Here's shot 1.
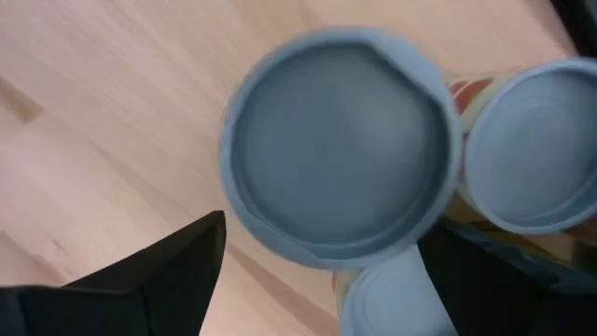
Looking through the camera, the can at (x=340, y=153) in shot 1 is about 91 mm away.
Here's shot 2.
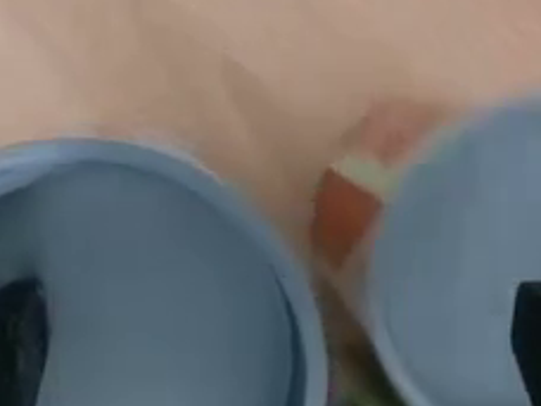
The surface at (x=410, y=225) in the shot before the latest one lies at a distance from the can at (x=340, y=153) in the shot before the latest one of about 31 mm.
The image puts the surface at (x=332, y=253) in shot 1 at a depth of 94 mm.
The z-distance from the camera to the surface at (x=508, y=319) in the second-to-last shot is 66 mm.
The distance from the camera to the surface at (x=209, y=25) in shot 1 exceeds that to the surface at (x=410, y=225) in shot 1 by 57 mm.
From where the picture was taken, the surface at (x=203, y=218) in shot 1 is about 98 mm away.
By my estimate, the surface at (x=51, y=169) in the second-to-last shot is 207 mm from the camera.
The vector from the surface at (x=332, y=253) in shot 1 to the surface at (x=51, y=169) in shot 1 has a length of 215 mm.
